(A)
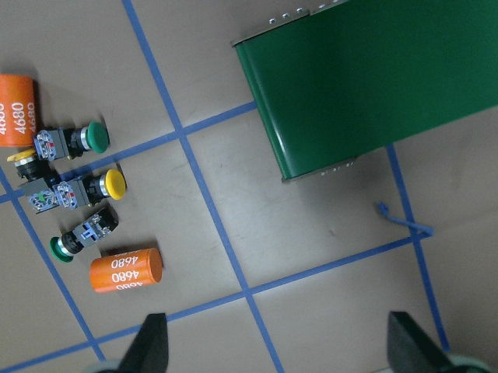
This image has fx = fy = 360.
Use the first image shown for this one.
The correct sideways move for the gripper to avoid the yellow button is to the right.
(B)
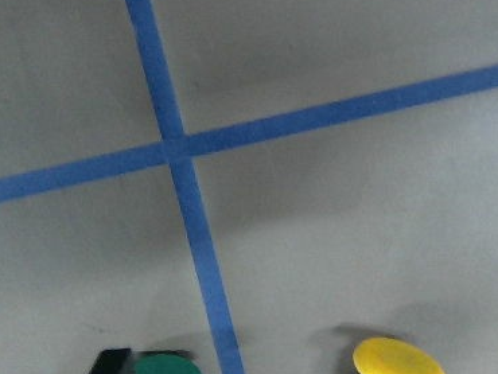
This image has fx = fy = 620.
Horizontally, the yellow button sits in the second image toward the right.
